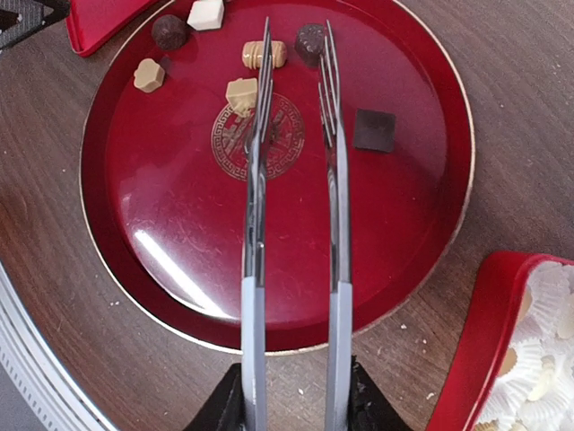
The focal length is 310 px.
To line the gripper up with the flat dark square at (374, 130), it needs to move 5 centimeters to the right.
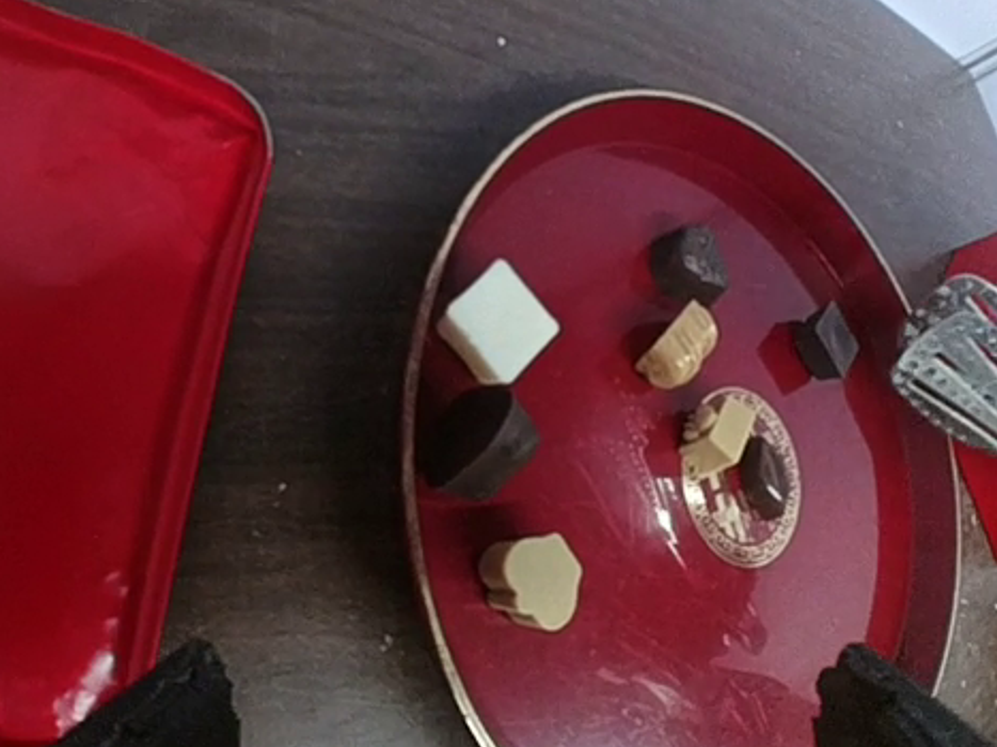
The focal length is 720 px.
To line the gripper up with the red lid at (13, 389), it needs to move 12 centimeters to the left.
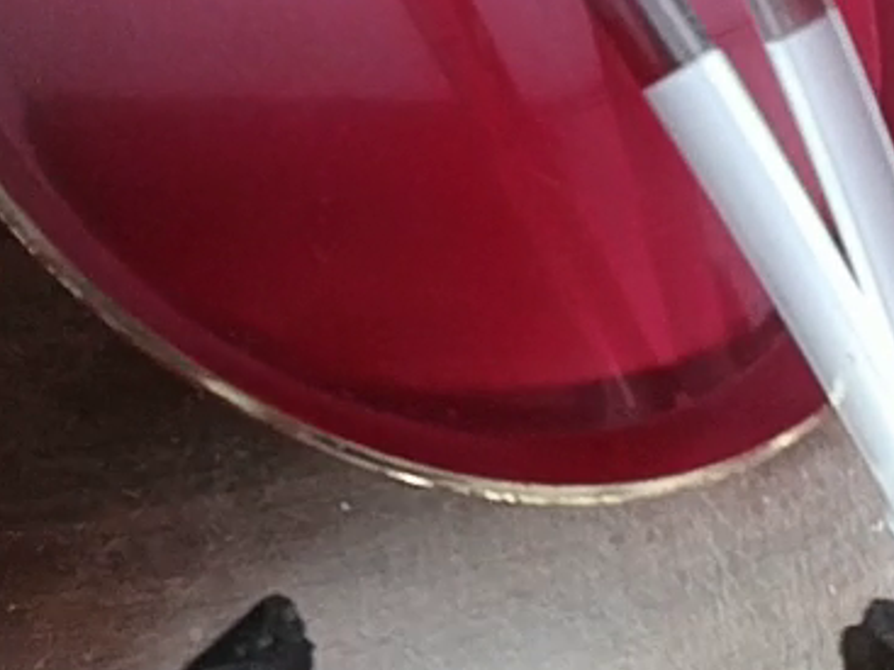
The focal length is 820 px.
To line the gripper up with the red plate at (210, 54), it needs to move 6 centimeters to the left.
